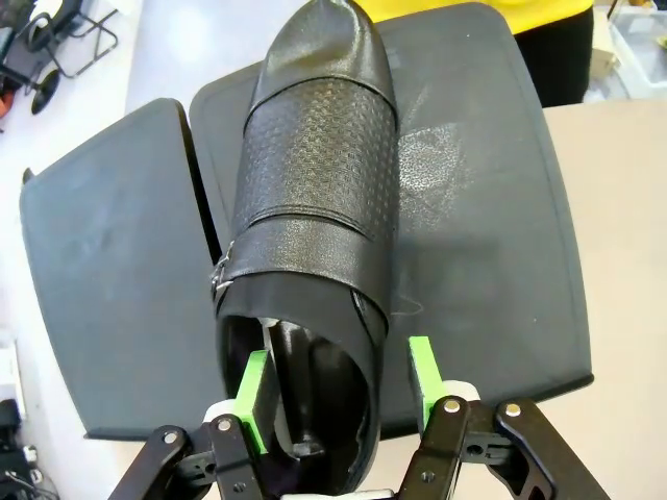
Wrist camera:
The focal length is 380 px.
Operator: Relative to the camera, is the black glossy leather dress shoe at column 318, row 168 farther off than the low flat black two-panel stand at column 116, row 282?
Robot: No.
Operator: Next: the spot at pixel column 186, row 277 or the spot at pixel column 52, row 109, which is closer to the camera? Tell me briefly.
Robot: The spot at pixel column 186, row 277 is in front.
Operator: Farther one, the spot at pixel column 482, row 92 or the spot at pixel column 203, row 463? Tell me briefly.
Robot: The spot at pixel column 482, row 92 is the more distant one.
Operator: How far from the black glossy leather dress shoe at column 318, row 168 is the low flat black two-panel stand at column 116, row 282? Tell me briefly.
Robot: Straight line: 7.9 inches.
